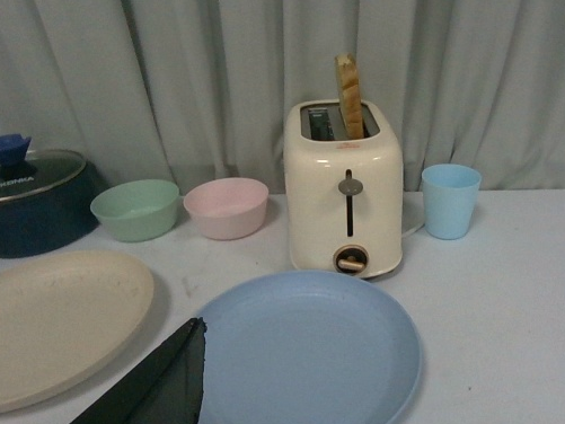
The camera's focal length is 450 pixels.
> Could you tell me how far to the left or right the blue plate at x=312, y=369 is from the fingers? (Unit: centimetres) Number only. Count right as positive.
-2.8
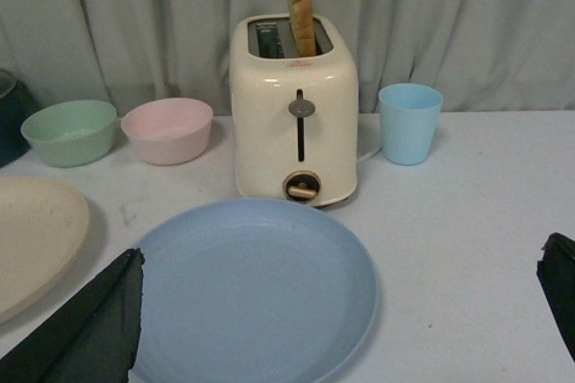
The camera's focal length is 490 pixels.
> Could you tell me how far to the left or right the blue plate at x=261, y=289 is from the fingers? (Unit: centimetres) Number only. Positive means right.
-2.7
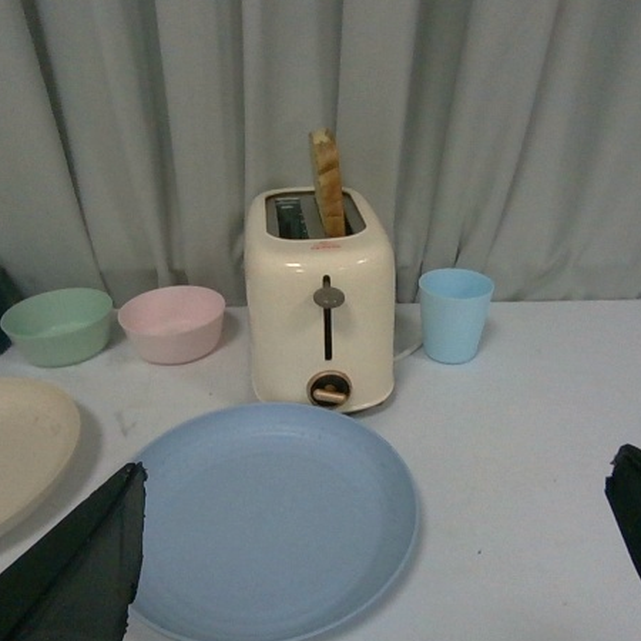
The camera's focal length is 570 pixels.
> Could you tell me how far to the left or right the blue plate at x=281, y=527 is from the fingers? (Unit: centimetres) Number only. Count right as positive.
-2.8
